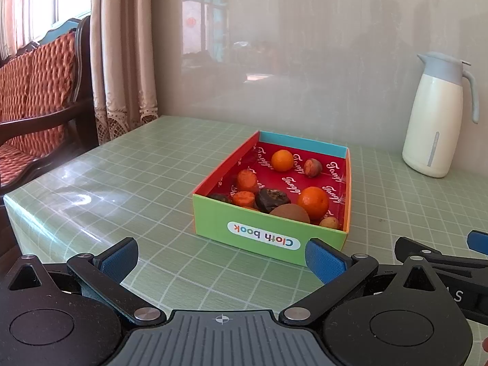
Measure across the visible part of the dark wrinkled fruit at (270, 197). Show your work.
True size ≈ 3.9 cm
Edges: (256, 205), (283, 191)
Apparent size = sqrt((283 - 256)^2 + (205 - 191)^2) = 30 px
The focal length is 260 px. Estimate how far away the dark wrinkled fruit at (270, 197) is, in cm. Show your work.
Depth = focal length * true size / apparent size = 260 * 3.9 / 30 = 33.8 cm
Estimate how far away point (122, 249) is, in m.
0.110
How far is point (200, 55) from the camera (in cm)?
68.4
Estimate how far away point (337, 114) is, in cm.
58.9
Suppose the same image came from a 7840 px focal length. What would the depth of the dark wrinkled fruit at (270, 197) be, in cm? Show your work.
Depth = focal length * true size / apparent size = 7840 * 3.9 / 30 = 1019.2 cm
